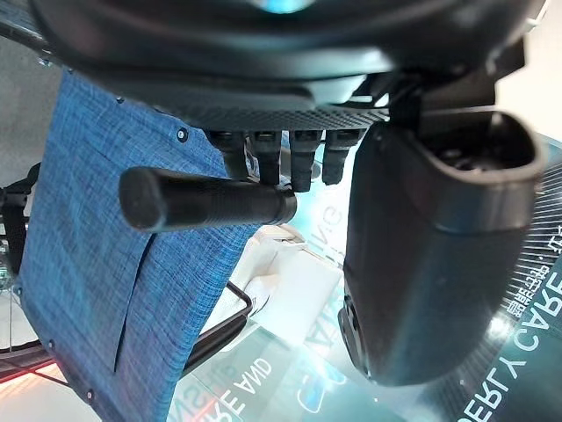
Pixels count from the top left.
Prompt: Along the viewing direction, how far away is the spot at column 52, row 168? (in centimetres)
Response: approx. 38.4 cm

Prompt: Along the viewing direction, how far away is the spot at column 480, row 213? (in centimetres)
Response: approx. 4.2 cm

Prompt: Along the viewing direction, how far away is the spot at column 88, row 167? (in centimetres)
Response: approx. 34.5 cm

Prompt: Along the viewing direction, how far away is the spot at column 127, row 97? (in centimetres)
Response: approx. 5.5 cm

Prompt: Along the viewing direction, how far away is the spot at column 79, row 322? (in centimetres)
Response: approx. 37.0 cm

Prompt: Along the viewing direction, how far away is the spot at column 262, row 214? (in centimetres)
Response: approx. 11.8 cm

